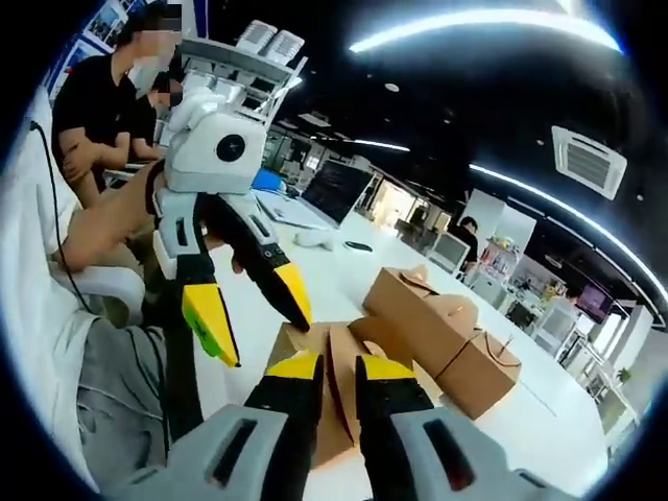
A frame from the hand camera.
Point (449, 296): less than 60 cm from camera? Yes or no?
yes

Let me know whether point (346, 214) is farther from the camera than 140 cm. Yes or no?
no

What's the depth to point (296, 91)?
384.9 cm

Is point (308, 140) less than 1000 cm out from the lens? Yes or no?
yes

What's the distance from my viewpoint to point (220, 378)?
14.9 cm

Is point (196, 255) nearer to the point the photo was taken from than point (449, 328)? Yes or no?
yes

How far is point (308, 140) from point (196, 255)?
600.6 cm

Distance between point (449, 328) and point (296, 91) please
525.7 cm

